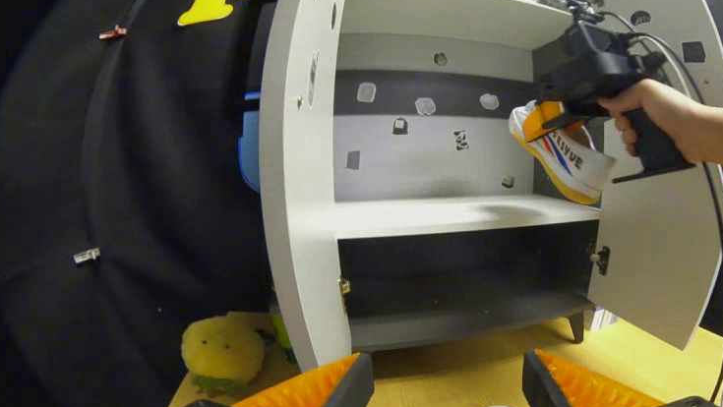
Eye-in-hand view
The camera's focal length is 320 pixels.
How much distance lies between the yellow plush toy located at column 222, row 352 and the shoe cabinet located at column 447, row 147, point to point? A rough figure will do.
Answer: about 68 centimeters
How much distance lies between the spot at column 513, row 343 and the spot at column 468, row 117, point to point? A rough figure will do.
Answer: about 60 centimeters
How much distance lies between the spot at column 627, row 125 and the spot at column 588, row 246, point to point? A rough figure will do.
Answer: about 38 centimeters
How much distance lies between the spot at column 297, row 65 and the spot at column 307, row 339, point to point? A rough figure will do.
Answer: about 20 centimeters
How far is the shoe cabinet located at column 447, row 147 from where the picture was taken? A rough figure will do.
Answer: about 69 centimeters
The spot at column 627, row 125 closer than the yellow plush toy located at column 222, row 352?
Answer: yes
